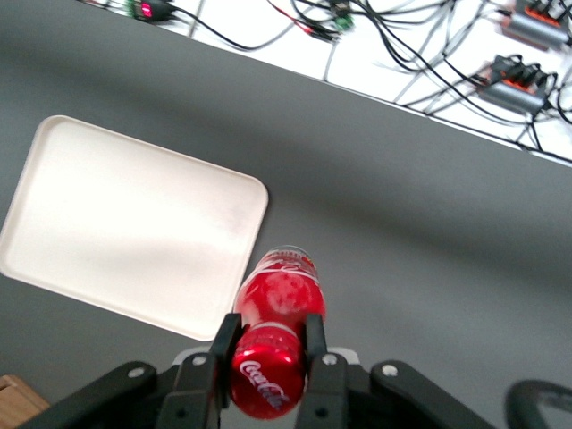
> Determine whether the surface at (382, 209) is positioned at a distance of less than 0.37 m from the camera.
No.
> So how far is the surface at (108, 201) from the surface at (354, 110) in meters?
About 0.419 m.
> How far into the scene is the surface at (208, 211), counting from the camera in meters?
About 0.547 m.
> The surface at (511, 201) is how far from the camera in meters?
About 0.554 m.
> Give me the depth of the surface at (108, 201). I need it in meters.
About 0.546 m.
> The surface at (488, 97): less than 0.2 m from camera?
No.
